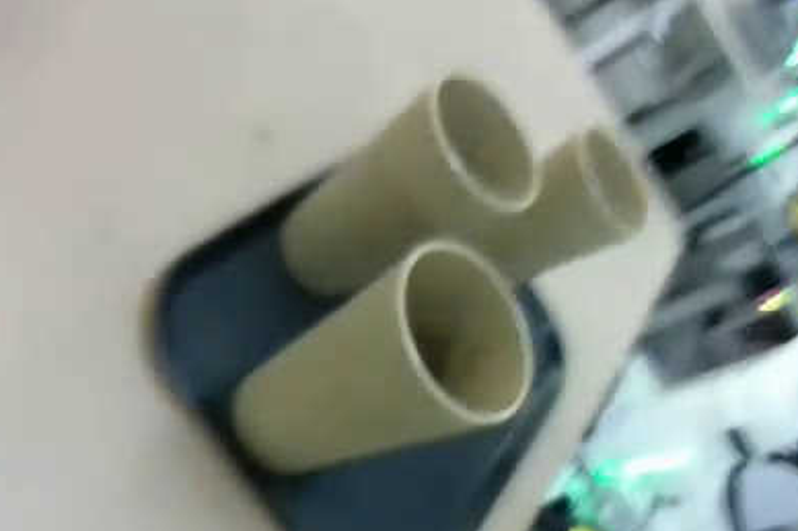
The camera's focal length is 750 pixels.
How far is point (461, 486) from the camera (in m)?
0.536
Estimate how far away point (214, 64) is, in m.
0.489
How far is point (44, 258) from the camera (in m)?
0.362
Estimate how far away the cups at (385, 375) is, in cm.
35.0
